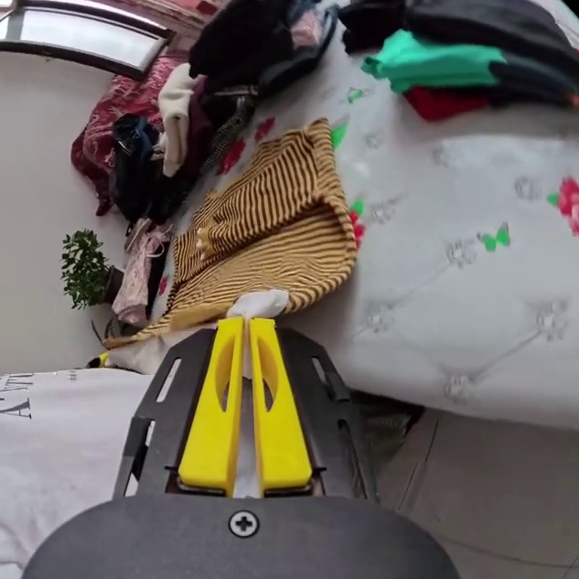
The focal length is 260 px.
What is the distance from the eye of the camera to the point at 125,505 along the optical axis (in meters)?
0.035

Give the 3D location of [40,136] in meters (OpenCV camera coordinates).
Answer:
(-1.479, -1.083, 0.967)

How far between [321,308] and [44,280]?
148.9 centimetres

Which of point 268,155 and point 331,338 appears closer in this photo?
point 331,338

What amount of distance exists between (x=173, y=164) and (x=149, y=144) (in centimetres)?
9.6

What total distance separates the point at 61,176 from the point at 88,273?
0.797 m

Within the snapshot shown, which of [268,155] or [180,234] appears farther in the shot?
[180,234]

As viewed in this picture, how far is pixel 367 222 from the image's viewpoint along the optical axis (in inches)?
11.67

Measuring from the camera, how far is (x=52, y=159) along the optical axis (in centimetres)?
103.3

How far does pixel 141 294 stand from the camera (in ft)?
2.397

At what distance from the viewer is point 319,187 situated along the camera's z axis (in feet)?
1.122

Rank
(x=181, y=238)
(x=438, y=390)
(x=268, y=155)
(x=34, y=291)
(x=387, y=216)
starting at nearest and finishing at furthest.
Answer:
1. (x=438, y=390)
2. (x=387, y=216)
3. (x=268, y=155)
4. (x=181, y=238)
5. (x=34, y=291)

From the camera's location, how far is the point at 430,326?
0.218m

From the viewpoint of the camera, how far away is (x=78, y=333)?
104.8cm

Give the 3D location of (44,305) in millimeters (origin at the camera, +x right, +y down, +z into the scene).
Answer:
(-1284, 43, 946)

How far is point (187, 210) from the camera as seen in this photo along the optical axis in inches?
30.40

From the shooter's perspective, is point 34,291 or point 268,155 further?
point 34,291

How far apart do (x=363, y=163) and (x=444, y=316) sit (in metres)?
0.217

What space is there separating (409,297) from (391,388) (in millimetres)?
88

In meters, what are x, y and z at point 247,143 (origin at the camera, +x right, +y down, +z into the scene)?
(-0.088, -0.370, 0.594)

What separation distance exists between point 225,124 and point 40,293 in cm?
127.3

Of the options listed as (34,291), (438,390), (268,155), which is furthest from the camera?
(34,291)

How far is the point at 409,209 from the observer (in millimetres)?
263
